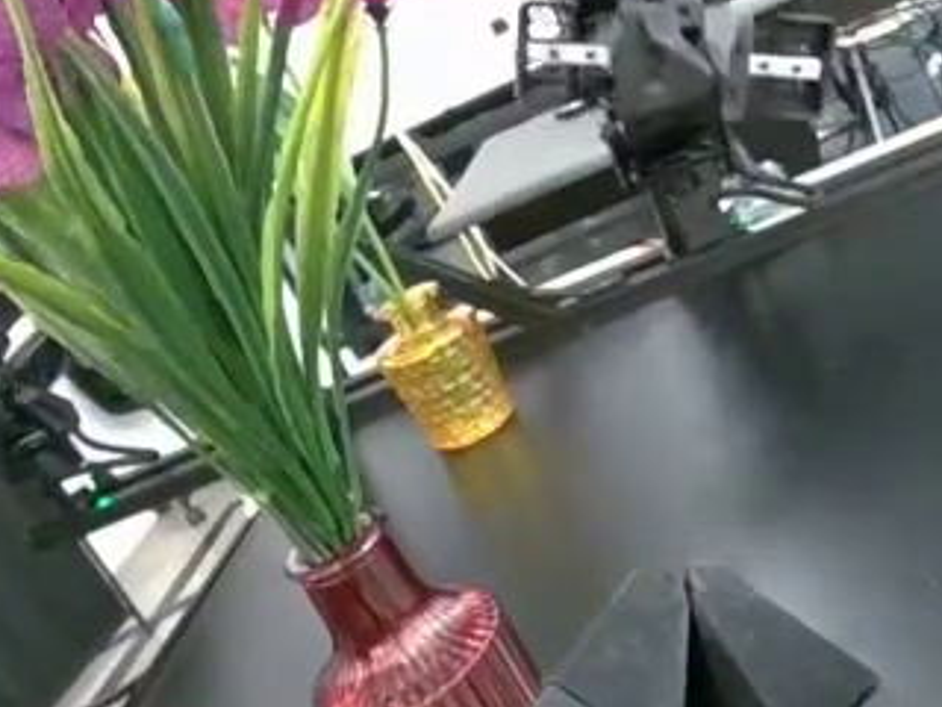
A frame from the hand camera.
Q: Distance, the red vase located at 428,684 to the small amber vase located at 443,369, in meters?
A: The Euclidean distance from the red vase located at 428,684 to the small amber vase located at 443,369 measures 0.443 m.
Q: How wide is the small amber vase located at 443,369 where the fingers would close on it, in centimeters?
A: The real width of the small amber vase located at 443,369 is roughly 6.9 cm.
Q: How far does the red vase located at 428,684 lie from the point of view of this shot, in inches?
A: The camera sees the red vase located at 428,684 at a depth of 7.8 in.
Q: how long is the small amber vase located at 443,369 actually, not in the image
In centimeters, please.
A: A ruler laid along the small amber vase located at 443,369 would read about 10.4 cm.
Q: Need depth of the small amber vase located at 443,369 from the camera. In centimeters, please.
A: In camera coordinates, the small amber vase located at 443,369 has a depth of 62.5 cm.
